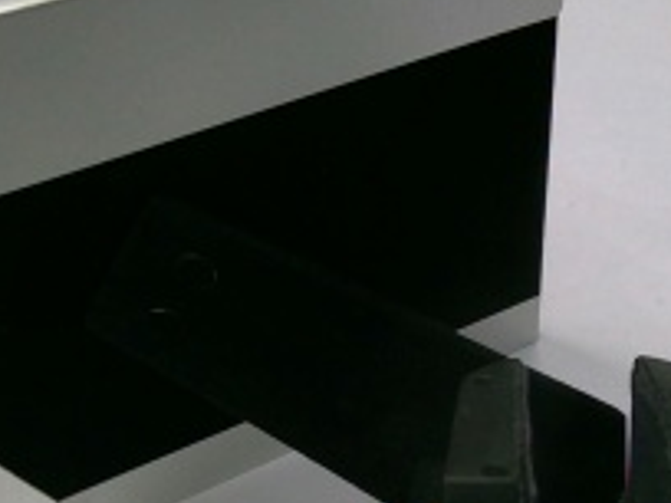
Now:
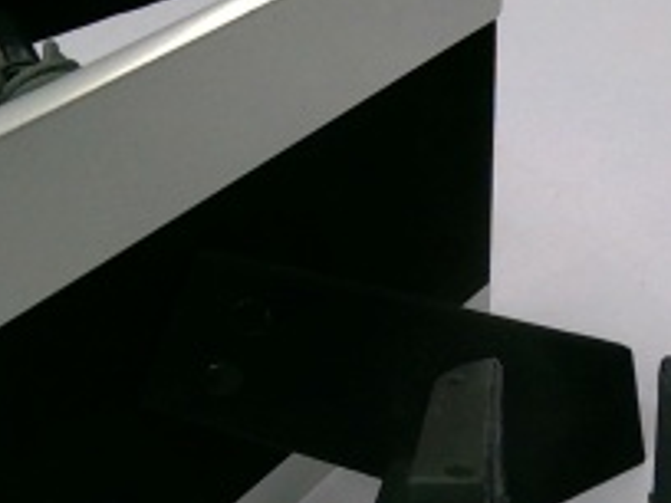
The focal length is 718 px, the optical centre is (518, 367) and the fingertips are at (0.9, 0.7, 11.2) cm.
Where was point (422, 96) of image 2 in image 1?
[451, 84]
